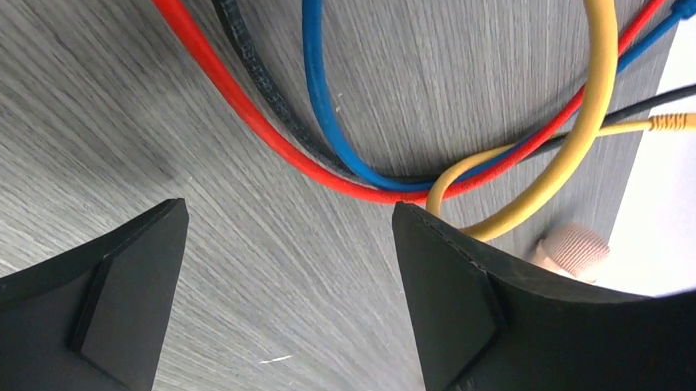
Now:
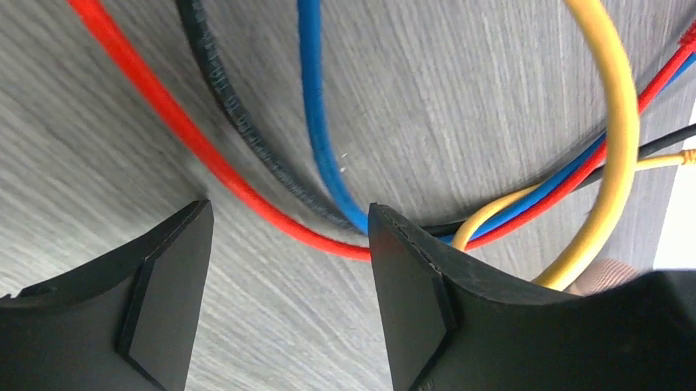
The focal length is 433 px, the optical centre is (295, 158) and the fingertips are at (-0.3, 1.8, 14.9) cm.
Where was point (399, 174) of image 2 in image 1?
[390, 119]
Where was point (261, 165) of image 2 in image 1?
[261, 96]
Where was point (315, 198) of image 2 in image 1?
[310, 136]
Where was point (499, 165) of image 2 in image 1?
[482, 120]
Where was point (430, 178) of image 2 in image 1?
[418, 127]
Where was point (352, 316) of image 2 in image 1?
[336, 261]
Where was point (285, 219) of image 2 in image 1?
[287, 150]
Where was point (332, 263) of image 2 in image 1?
[321, 205]
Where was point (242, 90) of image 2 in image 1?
[248, 15]
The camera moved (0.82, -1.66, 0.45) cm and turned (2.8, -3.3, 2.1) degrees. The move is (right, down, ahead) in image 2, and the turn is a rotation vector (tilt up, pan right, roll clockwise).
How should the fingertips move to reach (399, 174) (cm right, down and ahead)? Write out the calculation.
Same point in image 1: (390, 119)
Lens distortion: small
Without the rotation = (390, 119) rotated by (-2.8, 3.3, -2.1) degrees = (415, 136)
Disparity in y = 136 - 174 = -38 px
Pixels from centre = 136 - 158 = -22 px
Depth = (focal length * move down - pixels from centre * move ahead) / disparity = (433 * (-1.66) - (-22) * 0.45) / (-38) = (-718.78 - (-9.9)) / (-38) = -708.88 / (-38) = 18.7 cm
Right of the camera = (x - centre x) * depth / focal length = (399 - 295) * 18.7 / 433 = 4.5 cm
Down from the camera = (y - centre y) * depth / focal length = (174 - 158) * 18.7 / 433 = 0.7 cm
From the fingertips = (right, down, depth) - fingertips = (4.5, 0.7, 18.7) - (-0.3, 1.8, 14.9) = (4.8, -1.1, 3.8) cm
Would the fingertips close on that exact spot? no
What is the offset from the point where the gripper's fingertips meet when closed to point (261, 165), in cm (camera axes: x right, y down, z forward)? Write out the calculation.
Same point in image 1: (261, 96)
Lens distortion: small
Without the rotation = (261, 96) rotated by (-2.8, 3.3, -2.1) degrees = (284, 118)
Disparity in y = 118 - 165 = -47 px
Pixels from centre = 118 - 158 = -40 px
Depth = (focal length * move down - pixels from centre * move ahead) / disparity = (433 * (-1.66) - (-40) * 0.45) / (-47) = (-718.78 - (-18)) / (-47) = -700.78 / (-47) = 14.9 cm
Right of the camera = (x - centre x) * depth / focal length = (261 - 295) * 14.9 / 433 = -1.2 cm
Down from the camera = (y - centre y) * depth / focal length = (165 - 158) * 14.9 / 433 = 0.2 cm
From the fingertips = (right, down, depth) - fingertips = (-1.2, 0.2, 14.9) - (-0.3, 1.8, 14.9) = (-0.9, -1.6, 0.0) cm
Would the fingertips close on that exact spot? maybe
